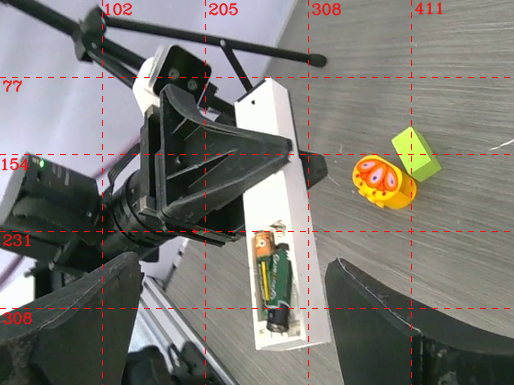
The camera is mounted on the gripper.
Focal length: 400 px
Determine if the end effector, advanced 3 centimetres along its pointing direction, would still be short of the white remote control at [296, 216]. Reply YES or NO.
YES
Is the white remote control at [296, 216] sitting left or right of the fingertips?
right
